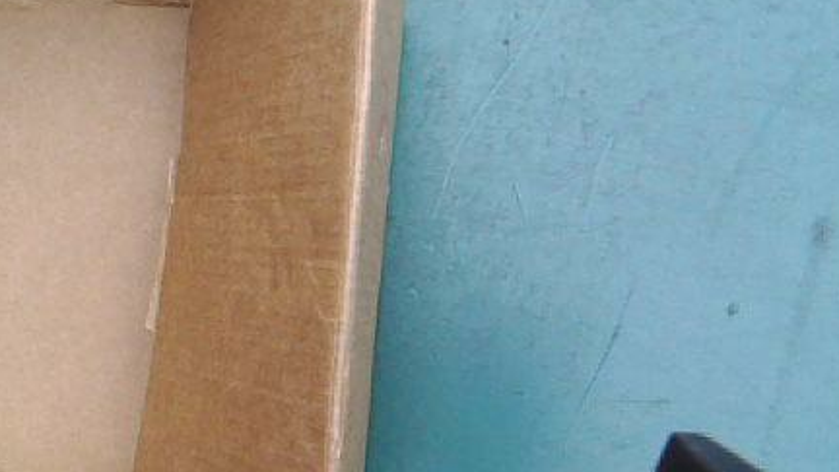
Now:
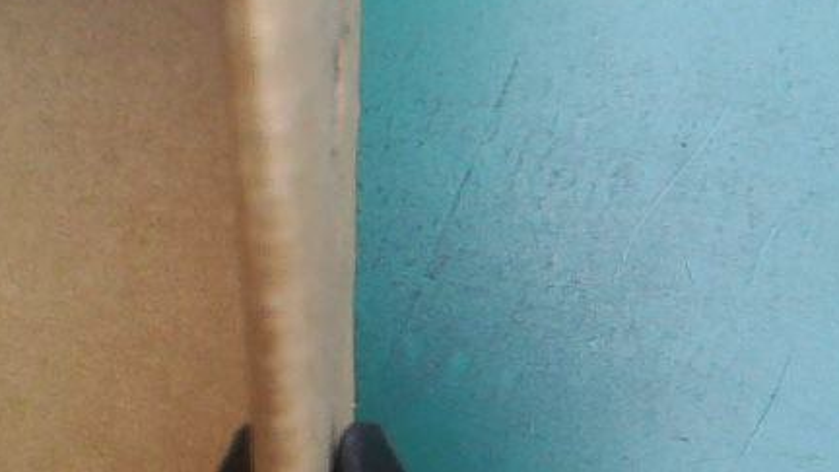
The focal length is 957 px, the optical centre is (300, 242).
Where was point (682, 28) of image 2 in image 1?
out of view
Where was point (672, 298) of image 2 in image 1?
[500, 229]
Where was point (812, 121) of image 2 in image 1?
[651, 3]
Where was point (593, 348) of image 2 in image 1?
[414, 296]
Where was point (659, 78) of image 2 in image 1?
out of view
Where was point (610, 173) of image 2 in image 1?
[424, 82]
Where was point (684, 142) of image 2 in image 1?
[507, 38]
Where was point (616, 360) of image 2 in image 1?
[441, 308]
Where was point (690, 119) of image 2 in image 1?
[512, 8]
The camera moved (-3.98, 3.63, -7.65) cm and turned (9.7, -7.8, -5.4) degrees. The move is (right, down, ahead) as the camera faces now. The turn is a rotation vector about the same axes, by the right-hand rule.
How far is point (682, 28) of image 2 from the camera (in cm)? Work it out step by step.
In image 1: out of view, so can't triangulate
Depth: about 41.7 cm
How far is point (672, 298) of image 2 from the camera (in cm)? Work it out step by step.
In image 1: (500, 229)
Lens distortion: small
Without the rotation = (500, 229) rotated by (-9.7, 7.8, 5.4) degrees = (637, 421)
Shift in y = 421 - 298 = 123 px
Pixels from centre = 421 - 242 = 179 px
Depth = (focal length * move down - pixels from centre * move ahead) / shift = (957 * 3.63 - 179 * (-7.65)) / 123 = (3473.91 - (-1369.35)) / 123 = 4843.26 / 123 = 39.4 cm
